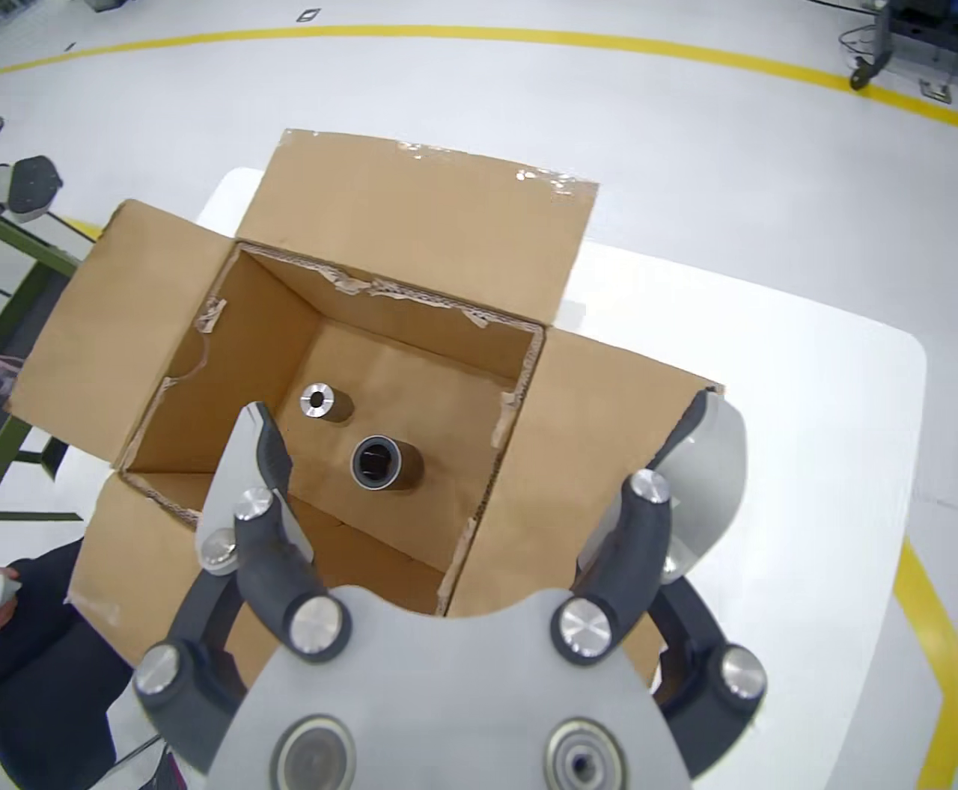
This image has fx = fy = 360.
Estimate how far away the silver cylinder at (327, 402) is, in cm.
39.3
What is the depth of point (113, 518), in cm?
27.3
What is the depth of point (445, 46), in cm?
151.0
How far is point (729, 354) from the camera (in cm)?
37.3
